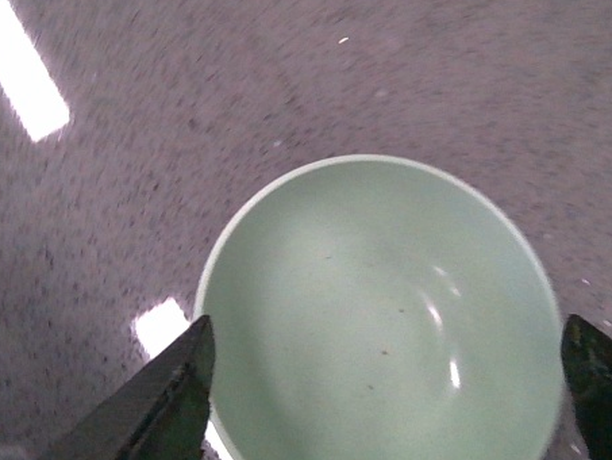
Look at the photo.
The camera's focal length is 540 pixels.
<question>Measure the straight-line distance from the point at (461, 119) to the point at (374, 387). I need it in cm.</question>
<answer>15.0 cm</answer>
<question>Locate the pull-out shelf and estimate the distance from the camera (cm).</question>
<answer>pull-out shelf not visible</answer>
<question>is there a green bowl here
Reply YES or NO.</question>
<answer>YES</answer>
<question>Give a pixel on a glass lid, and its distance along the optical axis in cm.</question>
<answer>no glass lid in view</answer>
